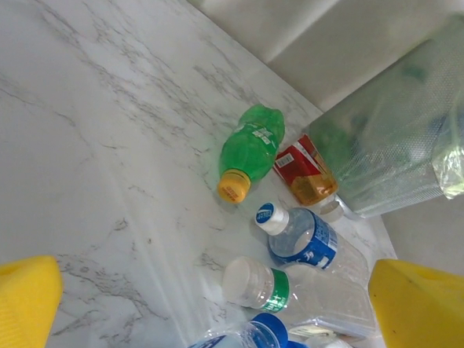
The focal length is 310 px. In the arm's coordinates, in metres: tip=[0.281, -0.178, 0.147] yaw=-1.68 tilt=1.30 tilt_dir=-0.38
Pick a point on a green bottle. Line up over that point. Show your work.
Green bottle: pixel (252, 147)
Going straight down, the gripper lands at: (53, 337)
Gap right in the image: about 0.127 m
Gap up in the image: about 0.195 m
Image right, in the arm's axes = (cos(yaw), sin(yaw)) = (cos(-1.68), sin(-1.68)) = (-0.109, -0.994)
Image up, in the arm's axes = (-sin(yaw), cos(yaw)) = (0.994, -0.109)
Move = gap right * image right + gap up * image up = 0.127 * (-0.109, -0.994) + 0.195 * (0.994, -0.109) = (0.180, -0.147) m
New position = tip + move = (0.281, -0.178) + (0.180, -0.147) = (0.461, -0.325) m
Distance to move = sqrt(0.180^2 + (-0.147)^2) = 0.232 m
Lined up already (within 0.02 m)? 0.232 >= 0.02, so no
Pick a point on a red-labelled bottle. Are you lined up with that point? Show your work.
Red-labelled bottle: pixel (303, 169)
Going straight down, the gripper lands at: (53, 337)
Gap right in the image: about 0.243 m
Gap up in the image: about 0.235 m
Image right, in the arm's axes = (cos(yaw), sin(yaw)) = (cos(-1.68), sin(-1.68)) = (-0.109, -0.994)
Image up, in the arm's axes = (-sin(yaw), cos(yaw)) = (0.994, -0.109)
Move = gap right * image right + gap up * image up = 0.243 * (-0.109, -0.994) + 0.235 * (0.994, -0.109) = (0.207, -0.267) m
New position = tip + move = (0.281, -0.178) + (0.207, -0.267) = (0.488, -0.445) m
Distance to move = sqrt(0.207^2 + (-0.267)^2) = 0.338 m
Lined up (within 0.02 m)? 0.338 >= 0.02, so no
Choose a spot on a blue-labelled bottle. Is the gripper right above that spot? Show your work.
Blue-labelled bottle: pixel (307, 238)
Going straight down, the gripper lands at: (53, 337)
Gap right in the image: about 0.201 m
Gap up in the image: about 0.114 m
Image right, in the arm's axes = (cos(yaw), sin(yaw)) = (cos(-1.68), sin(-1.68)) = (-0.109, -0.994)
Image up, in the arm's axes = (-sin(yaw), cos(yaw)) = (0.994, -0.109)
Move = gap right * image right + gap up * image up = 0.201 * (-0.109, -0.994) + 0.114 * (0.994, -0.109) = (0.091, -0.212) m
New position = tip + move = (0.281, -0.178) + (0.091, -0.212) = (0.372, -0.390) m
Distance to move = sqrt(0.091^2 + (-0.212)^2) = 0.231 m
Lined up (within 0.02 m)? 0.231 >= 0.02, so no
